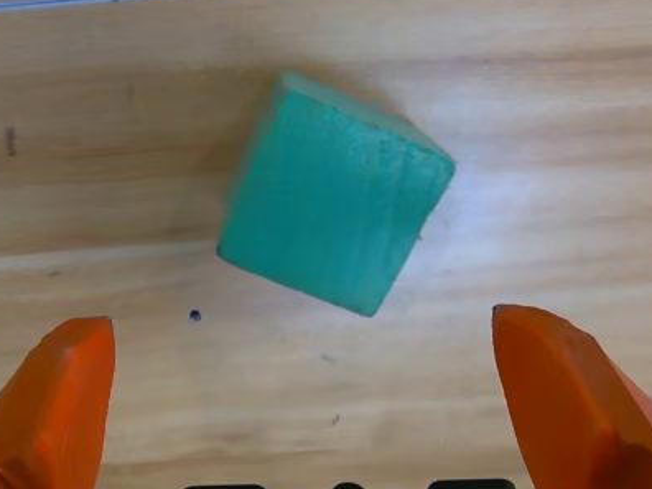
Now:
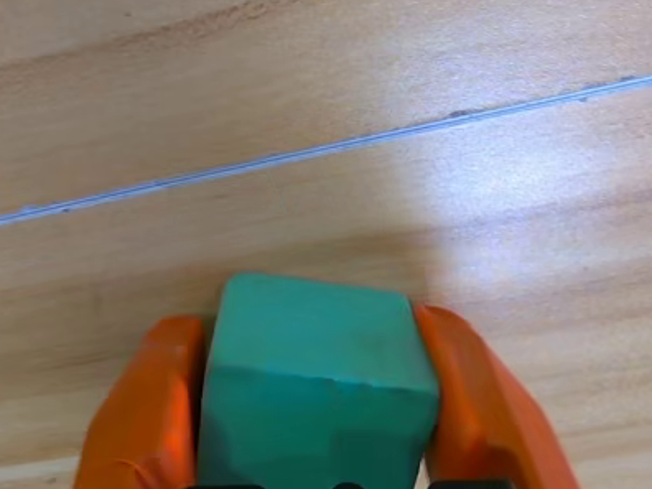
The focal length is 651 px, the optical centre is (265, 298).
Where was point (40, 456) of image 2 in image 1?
[47, 247]
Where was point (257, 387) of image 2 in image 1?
[287, 129]
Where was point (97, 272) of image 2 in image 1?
[135, 64]
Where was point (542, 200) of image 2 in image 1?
[517, 47]
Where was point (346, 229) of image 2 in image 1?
[356, 52]
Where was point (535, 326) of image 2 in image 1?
[498, 164]
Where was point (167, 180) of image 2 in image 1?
out of view
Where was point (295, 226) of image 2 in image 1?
[314, 43]
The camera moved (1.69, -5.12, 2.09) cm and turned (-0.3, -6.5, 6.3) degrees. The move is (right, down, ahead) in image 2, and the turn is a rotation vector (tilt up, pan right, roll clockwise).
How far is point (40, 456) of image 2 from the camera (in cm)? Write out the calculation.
Same point in image 1: (47, 247)
Lens distortion: small
With the camera's turn undone = (47, 247) rotated by (0.3, 6.5, -6.3) degrees = (122, 265)
Shift in y = 265 - 456 = -191 px
Pixels from centre = 265 - 298 = -33 px
Depth = (focal length * move down - pixels from centre * move ahead) / shift = (651 * (-5.12) - (-33) * 2.09) / (-191) = (-3333.12 - (-68.97)) / (-191) = -3264.15 / (-191) = 17.1 cm
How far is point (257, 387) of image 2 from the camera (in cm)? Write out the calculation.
Same point in image 1: (287, 129)
Lens distortion: small
With the camera's turn undone = (287, 129) rotated by (0.3, 6.5, -6.3) degrees = (342, 118)
Shift in y = 118 - 387 = -269 px
Pixels from centre = 118 - 298 = -180 px
Depth = (focal length * move down - pixels from centre * move ahead) / shift = (651 * (-5.12) - (-180) * 2.09) / (-269) = (-3333.12 - (-376.2)) / (-269) = -2956.92 / (-269) = 11.0 cm
